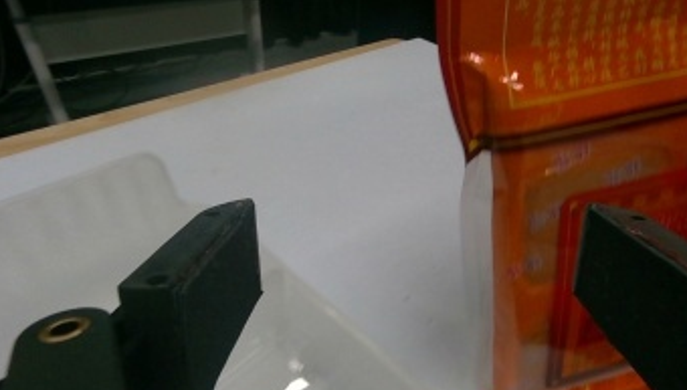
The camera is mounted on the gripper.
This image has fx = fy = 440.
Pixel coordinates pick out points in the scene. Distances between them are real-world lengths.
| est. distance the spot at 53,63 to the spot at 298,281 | 1.61 meters |
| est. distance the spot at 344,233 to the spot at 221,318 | 0.26 meters |
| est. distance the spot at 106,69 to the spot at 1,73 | 0.32 meters |
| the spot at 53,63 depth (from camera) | 1.48 meters |
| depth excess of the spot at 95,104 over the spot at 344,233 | 1.41 meters |
